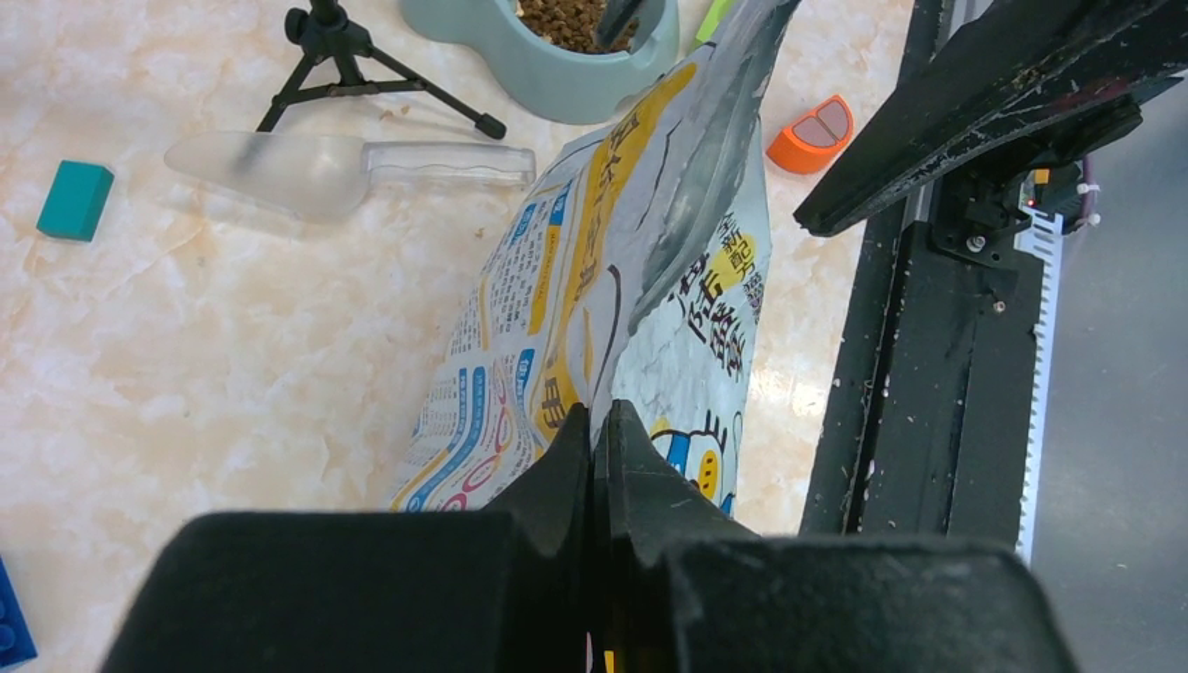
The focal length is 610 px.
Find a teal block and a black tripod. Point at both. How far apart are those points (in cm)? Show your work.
Teal block: at (76, 199), depth: about 38.4 cm
Black tripod: at (328, 35), depth: about 37.5 cm
Offset across the image: about 19.4 cm
Depth offset = 38.4 - 37.5 = 0.9 cm
Total distance = sqrt(offset across the image^2 + depth offset^2) = sqrt(19.4^2 + 0.9^2) = 19.4 cm
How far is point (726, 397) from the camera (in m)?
0.244
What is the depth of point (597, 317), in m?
0.141
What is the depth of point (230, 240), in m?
0.404
